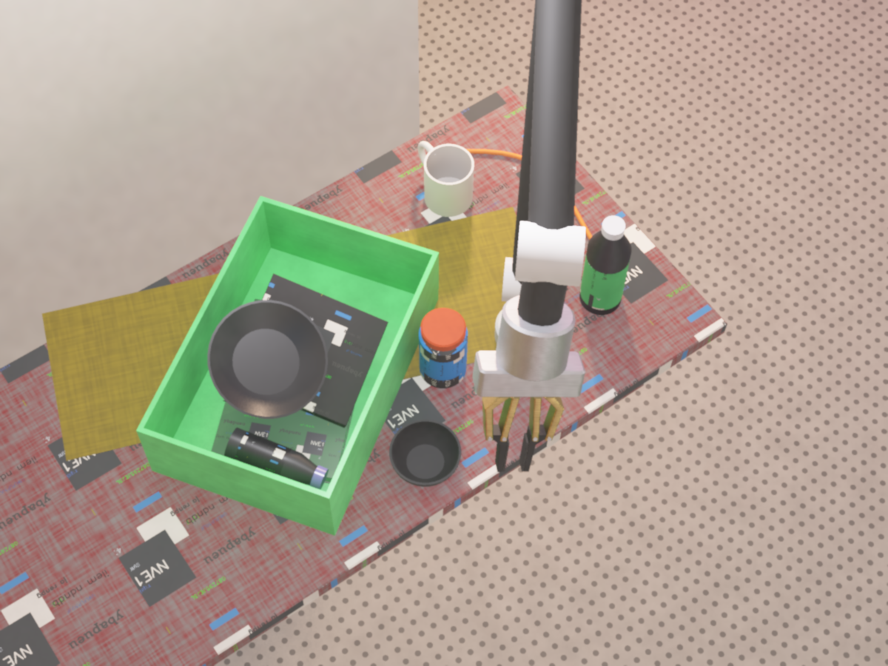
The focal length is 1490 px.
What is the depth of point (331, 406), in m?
1.942
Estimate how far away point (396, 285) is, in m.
2.088
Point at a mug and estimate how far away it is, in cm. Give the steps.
Location: (447, 178)
Edge pixels: (446, 144), (446, 216)
Size in the image = 216 − 144 = 72 px
True size ≈ 10.3 cm
Depth = focal length × true size / size in the image = 1490 × 10.3 / 72 = 213.2 cm
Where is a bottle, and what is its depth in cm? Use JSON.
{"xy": [605, 268], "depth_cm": 197.4}
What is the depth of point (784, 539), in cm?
282.3
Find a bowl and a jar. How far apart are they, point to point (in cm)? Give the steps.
Bowl: pixel (425, 453), depth ≈ 196.8 cm
Jar: pixel (442, 348), depth ≈ 192.1 cm
Offset in the image plane ≈ 14.1 cm
Depth offset = 196.8 − 192.1 = 4.7 cm
Straight-line distance = √(offset in the image plane² + depth offset²) = √(14.1² + 4.7²) = 14.9 cm
